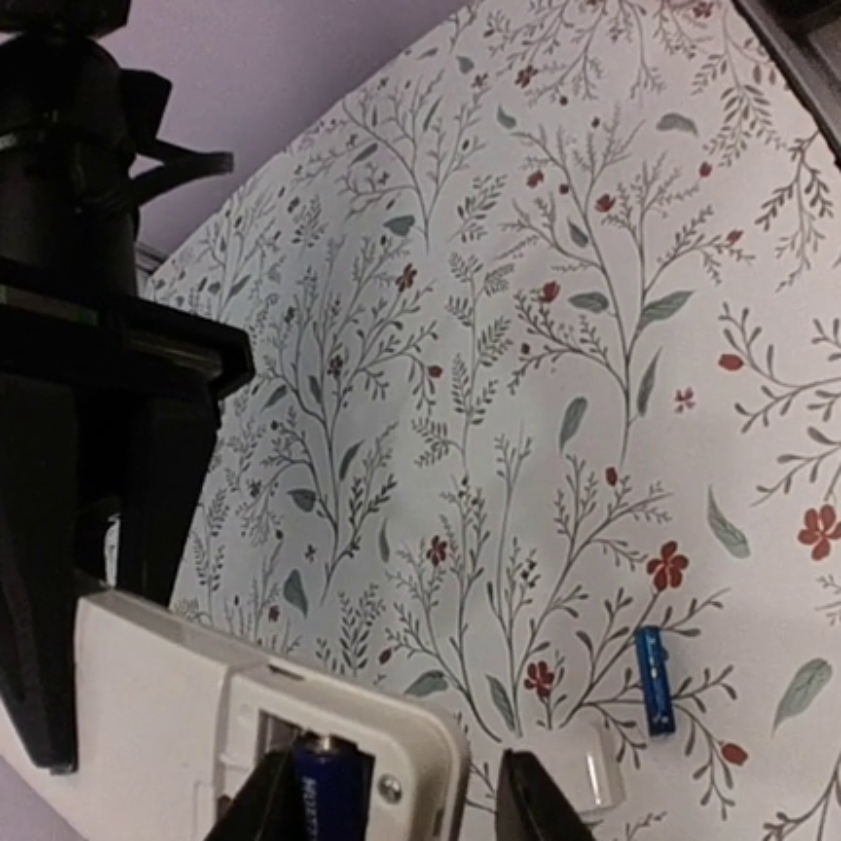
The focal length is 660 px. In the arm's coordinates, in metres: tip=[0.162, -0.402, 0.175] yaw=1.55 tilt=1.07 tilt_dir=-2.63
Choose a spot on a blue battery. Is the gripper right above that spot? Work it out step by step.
Blue battery: pixel (653, 676)
Going straight down, the gripper lands at: (401, 785)
Gap right in the image ≈ -0.023 m (as if seen from straight overhead; perspective puts the point's pixel right of the landing spot)
Gap up in the image ≈ 0.023 m
Image right, in the arm's axes = (cos(yaw), sin(yaw)) = (cos(1.55), sin(1.55)) = (0.021, 1.000)
Image up, in the arm's axes = (-sin(yaw), cos(yaw)) = (-1.000, 0.021)
Move = gap right × image right + gap up × image up = -0.023 × (0.021, 1.000) + 0.023 × (-1.000, 0.021) = (-0.023, -0.023) m
Target = tip + move = (0.162, -0.402) + (-0.023, -0.023) = (0.139, -0.425) m
Distance to move = √((-0.023)² + (-0.023)²) = 0.033 m
Lined up (within 0.02 m)? 0.033 ≥ 0.02, so no
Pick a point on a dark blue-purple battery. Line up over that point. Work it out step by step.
Dark blue-purple battery: pixel (333, 773)
Going straight down, the gripper lands at: (401, 785)
Gap right in the image ≈ 0.003 m
Gap up in the image ≈ 0.002 m
Image right, in the arm's axes = (cos(yaw), sin(yaw)) = (cos(1.55), sin(1.55)) = (0.021, 1.000)
Image up, in the arm's axes = (-sin(yaw), cos(yaw)) = (-1.000, 0.021)
Move = gap right × image right + gap up × image up = 0.003 × (0.021, 1.000) + 0.002 × (-1.000, 0.021) = (-0.002, 0.003) m
Target = tip + move = (0.162, -0.402) + (-0.002, 0.003) = (0.160, -0.399) m
Distance to move = √((-0.002)² + 0.003²) = 0.004 m
Lined up to begin with (within 0.02 m)? 0.004 < 0.02, so yes
